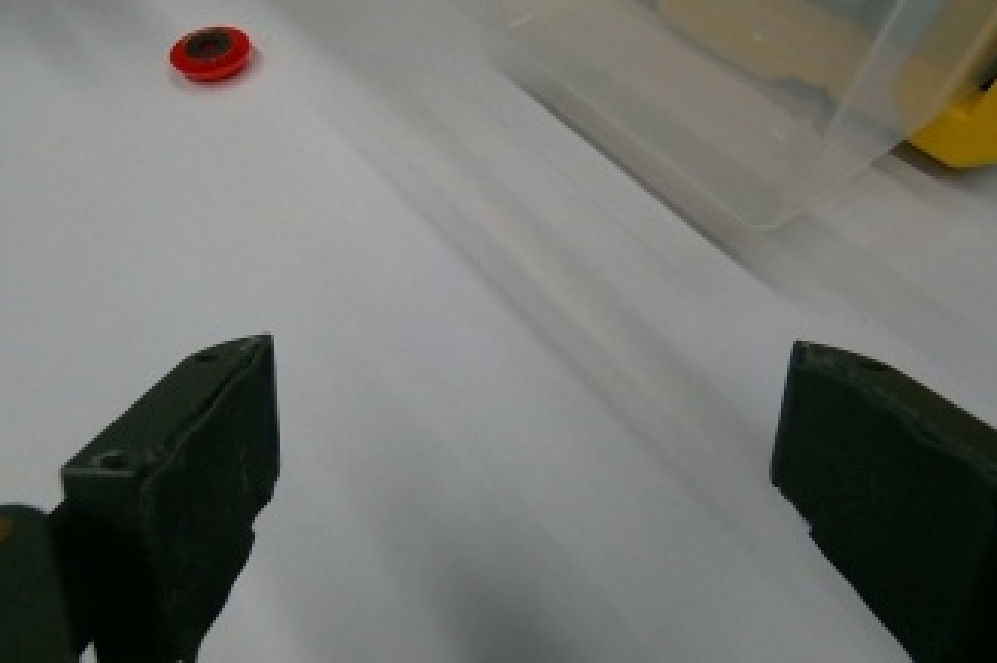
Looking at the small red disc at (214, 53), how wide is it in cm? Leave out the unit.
2.8

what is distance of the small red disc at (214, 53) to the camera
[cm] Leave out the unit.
24.2

